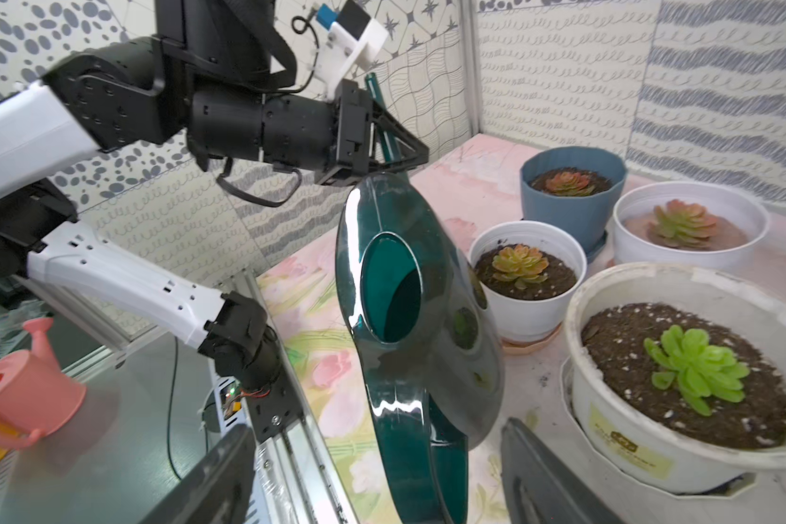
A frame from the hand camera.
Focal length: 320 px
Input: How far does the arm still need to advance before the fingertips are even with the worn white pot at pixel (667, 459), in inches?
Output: 3.6
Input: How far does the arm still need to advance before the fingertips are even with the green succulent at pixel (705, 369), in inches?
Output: 4.9
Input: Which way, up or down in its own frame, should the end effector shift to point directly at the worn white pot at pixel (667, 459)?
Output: down
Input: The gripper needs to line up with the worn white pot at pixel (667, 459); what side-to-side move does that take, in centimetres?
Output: 22.6 right
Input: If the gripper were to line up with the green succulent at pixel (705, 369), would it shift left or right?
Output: right
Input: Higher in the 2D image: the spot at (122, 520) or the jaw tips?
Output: the jaw tips
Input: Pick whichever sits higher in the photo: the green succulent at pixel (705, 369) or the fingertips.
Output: the green succulent at pixel (705, 369)
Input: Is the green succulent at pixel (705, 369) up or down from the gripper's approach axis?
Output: down
